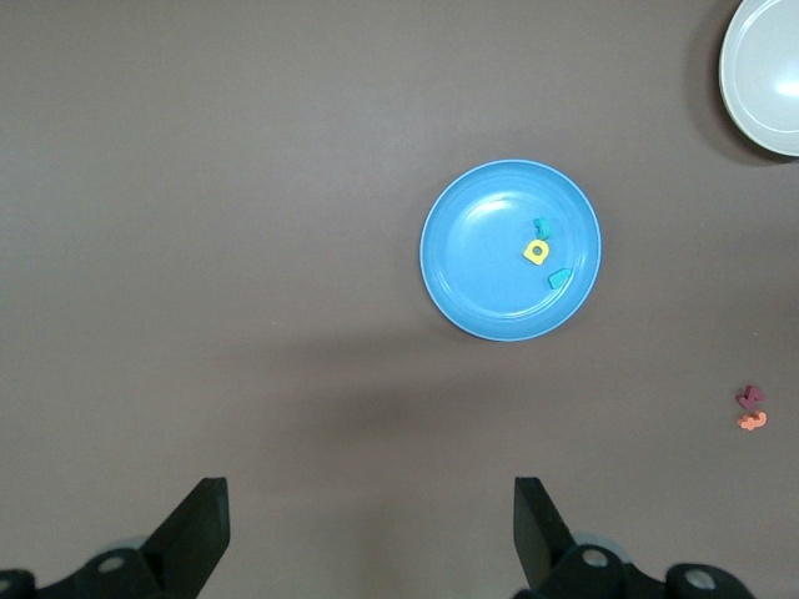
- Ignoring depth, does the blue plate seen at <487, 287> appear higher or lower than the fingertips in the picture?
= Higher
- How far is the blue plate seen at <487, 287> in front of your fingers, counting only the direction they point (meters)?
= 0.389
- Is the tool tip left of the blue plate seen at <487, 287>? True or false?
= True
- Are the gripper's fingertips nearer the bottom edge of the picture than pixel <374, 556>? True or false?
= False
